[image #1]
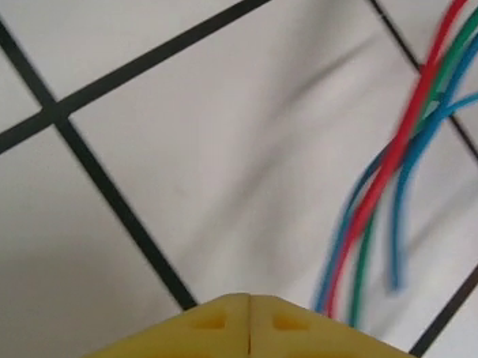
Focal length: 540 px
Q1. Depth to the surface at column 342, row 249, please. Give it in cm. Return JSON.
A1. {"estimate_cm": 13.8}

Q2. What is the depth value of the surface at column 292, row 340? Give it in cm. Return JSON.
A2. {"estimate_cm": 7.7}

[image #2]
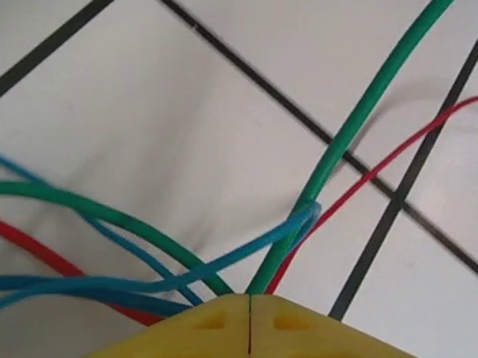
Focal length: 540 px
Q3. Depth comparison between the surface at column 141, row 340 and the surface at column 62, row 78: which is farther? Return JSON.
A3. {"estimate": "surface at column 62, row 78"}

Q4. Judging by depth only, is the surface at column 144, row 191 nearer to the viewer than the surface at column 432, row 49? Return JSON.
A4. {"estimate": true}

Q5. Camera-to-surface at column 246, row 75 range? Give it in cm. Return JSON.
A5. {"estimate_cm": 15.1}

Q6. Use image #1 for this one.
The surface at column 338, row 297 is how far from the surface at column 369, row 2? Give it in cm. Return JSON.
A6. {"estimate_cm": 8.8}

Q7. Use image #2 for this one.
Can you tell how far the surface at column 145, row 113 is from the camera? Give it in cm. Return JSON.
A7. {"estimate_cm": 13.7}

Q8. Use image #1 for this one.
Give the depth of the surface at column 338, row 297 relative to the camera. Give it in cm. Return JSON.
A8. {"estimate_cm": 13.6}

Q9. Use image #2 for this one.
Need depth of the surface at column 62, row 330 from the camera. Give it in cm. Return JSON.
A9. {"estimate_cm": 11.8}

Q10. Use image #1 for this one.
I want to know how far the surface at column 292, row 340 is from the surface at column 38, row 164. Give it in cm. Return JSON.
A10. {"estimate_cm": 6.6}

